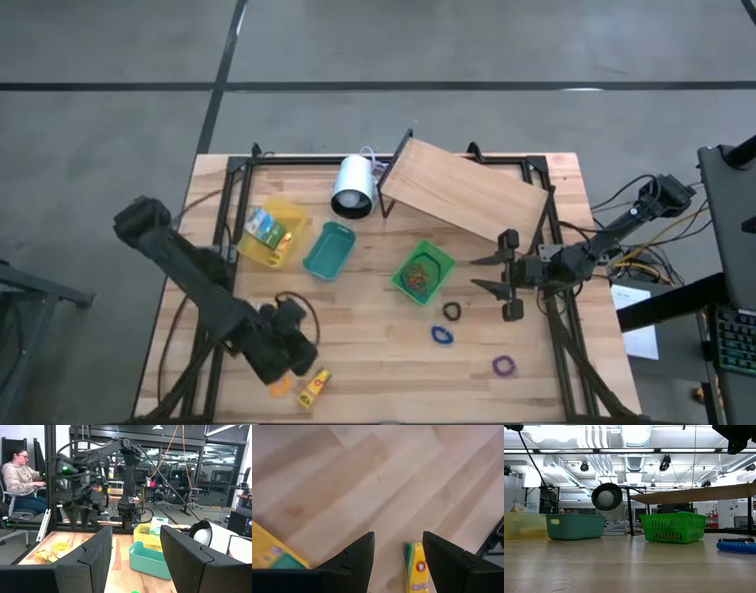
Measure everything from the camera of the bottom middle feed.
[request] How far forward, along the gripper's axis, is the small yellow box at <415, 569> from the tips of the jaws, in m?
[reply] Around 0.071m
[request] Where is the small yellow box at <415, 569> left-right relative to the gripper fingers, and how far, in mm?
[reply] 30mm right
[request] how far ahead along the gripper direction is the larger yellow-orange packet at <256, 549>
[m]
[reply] Around 0.036m
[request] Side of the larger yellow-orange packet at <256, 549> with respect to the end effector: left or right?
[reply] Left
